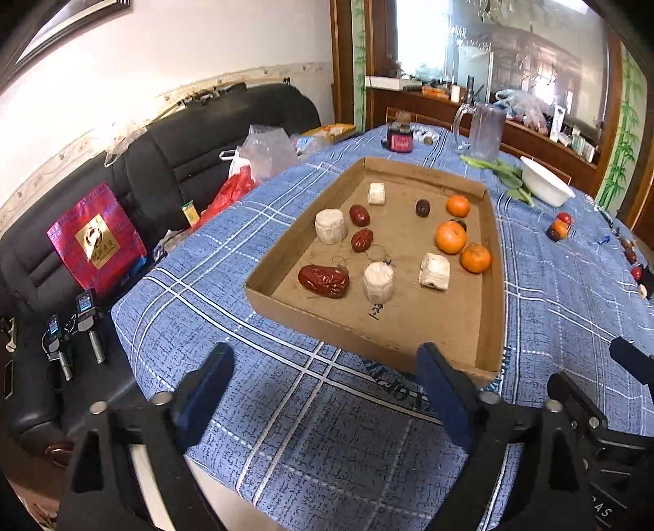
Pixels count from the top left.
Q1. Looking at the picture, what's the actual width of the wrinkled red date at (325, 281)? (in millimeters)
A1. Maybe 25 mm.

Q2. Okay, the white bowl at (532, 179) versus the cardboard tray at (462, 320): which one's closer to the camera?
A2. The cardboard tray is closer.

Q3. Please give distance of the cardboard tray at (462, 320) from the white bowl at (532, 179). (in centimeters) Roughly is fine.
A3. Around 41 cm, point to point.

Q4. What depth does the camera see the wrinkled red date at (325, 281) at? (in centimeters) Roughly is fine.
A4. 21 cm.

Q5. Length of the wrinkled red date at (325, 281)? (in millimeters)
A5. My estimate is 45 mm.

